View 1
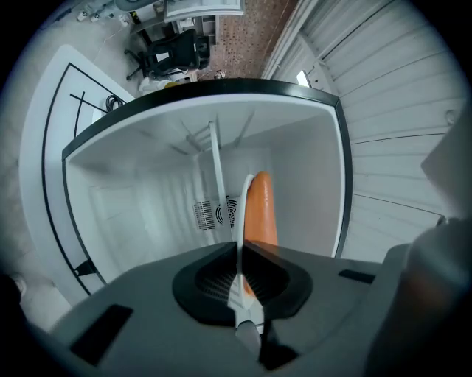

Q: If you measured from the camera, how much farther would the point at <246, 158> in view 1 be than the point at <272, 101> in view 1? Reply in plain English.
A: Looks like 198 millimetres.
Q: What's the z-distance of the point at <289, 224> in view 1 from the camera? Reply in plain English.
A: Looks like 255 millimetres.
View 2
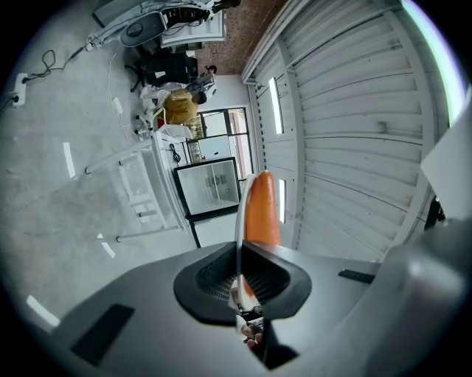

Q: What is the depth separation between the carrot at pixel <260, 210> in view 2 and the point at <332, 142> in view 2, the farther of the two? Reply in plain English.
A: I'd say 1218 millimetres.
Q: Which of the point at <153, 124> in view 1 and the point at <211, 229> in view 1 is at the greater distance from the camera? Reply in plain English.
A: The point at <211, 229> in view 1 is deeper.
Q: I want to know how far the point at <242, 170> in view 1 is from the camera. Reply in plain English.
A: Close to 295 millimetres.
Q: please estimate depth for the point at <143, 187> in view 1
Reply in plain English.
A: 260 millimetres.
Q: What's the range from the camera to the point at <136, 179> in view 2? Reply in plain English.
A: About 1042 millimetres.
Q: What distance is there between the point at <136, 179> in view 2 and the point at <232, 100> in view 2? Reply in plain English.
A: Around 3517 millimetres.
